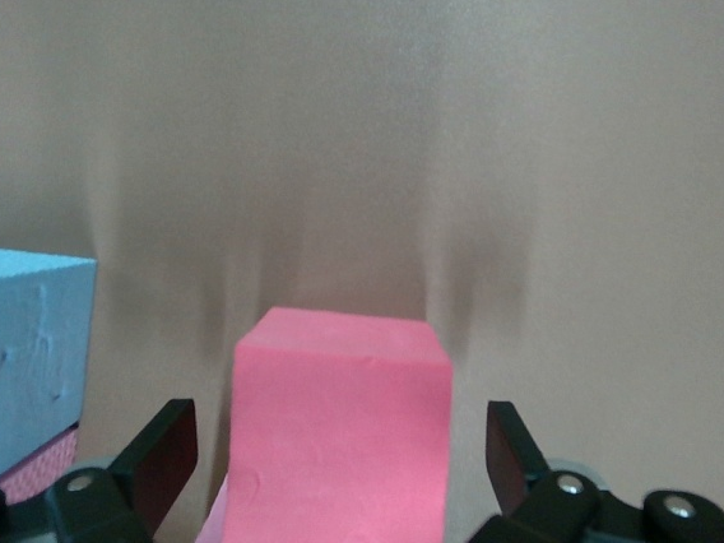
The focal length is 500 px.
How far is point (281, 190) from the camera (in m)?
0.186
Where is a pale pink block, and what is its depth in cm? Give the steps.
Location: (340, 431)
Edge pixels: (233, 424), (448, 437)
Apparent size = sqrt((448 - 233)^2 + (437 - 424)^2) = 215 px
True size ≈ 5.4 cm
Depth = focal length * true size / apparent size = 500 * 5.4 / 215 = 12.6 cm
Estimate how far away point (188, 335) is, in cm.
18.7
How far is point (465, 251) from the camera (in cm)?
18.8
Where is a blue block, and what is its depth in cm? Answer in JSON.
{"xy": [27, 304], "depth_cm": 15.1}
